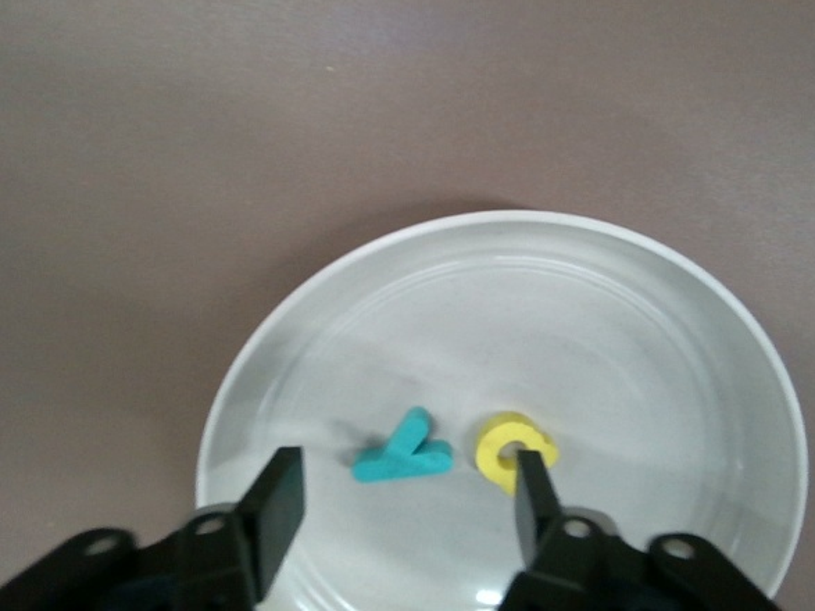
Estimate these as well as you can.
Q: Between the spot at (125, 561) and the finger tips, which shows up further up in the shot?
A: The finger tips are further up in the shot.
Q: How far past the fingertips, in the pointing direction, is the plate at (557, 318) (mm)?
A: 23 mm more.
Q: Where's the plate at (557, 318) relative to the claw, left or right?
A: Right.
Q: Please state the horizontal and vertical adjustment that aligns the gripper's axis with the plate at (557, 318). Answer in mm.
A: Shift 48 mm right and 44 mm up.
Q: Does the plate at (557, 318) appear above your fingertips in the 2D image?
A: Yes.
